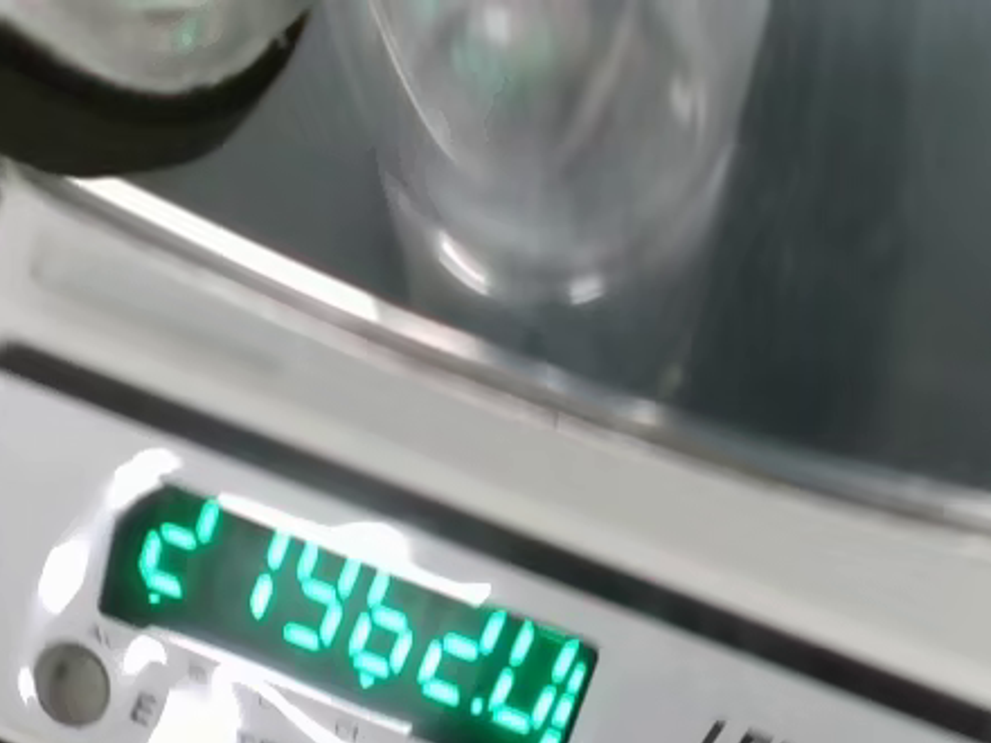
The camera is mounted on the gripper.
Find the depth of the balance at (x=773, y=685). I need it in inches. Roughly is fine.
8 inches
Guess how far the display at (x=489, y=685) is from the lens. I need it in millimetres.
202 millimetres
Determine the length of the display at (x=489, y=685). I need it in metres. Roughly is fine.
0.07 metres
